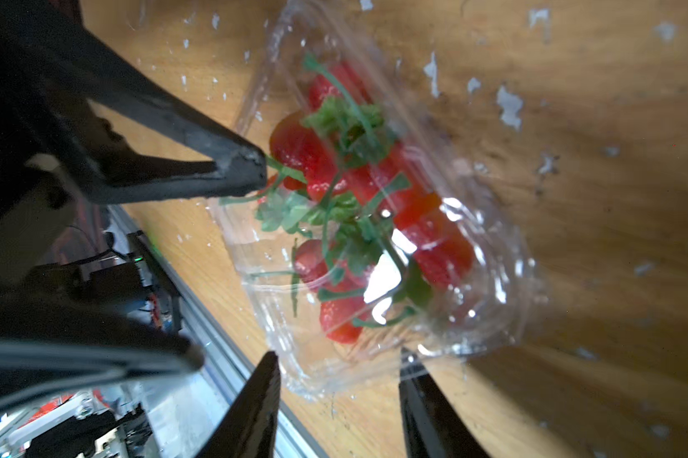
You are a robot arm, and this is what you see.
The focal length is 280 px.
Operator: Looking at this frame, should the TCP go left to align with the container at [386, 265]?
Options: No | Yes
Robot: No
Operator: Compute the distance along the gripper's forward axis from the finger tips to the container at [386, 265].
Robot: 0.5 inches.
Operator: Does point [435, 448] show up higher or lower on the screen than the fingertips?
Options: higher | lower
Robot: lower
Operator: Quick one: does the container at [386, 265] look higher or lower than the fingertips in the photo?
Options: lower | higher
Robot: higher
